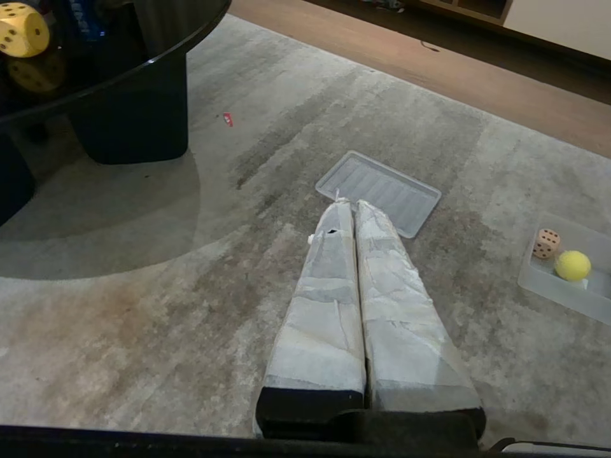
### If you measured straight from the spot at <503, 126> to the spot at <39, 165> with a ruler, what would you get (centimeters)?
128.1 cm.

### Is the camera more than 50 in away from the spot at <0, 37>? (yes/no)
No.

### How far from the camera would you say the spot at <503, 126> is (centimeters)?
123.5 cm.

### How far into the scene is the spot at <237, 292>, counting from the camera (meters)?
0.831 m.

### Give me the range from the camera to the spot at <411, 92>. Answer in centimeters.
132.7 cm.

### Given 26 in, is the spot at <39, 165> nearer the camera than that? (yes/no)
No.

